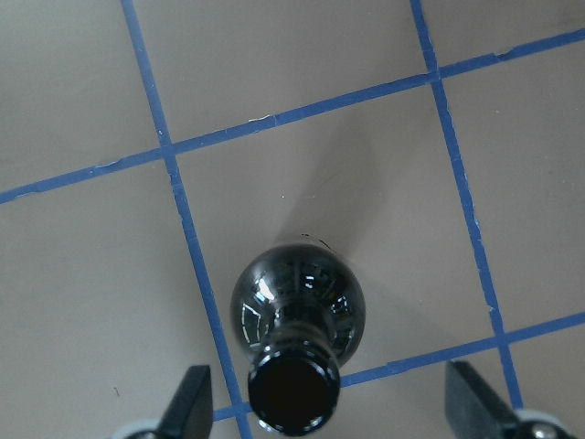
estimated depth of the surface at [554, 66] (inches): 14.2
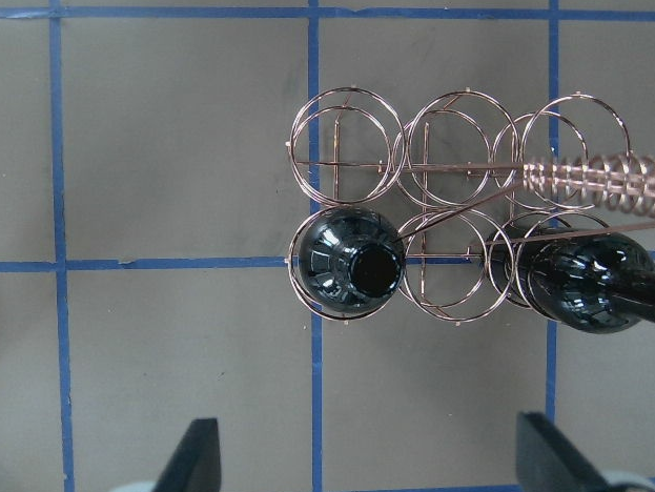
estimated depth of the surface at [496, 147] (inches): 17.9
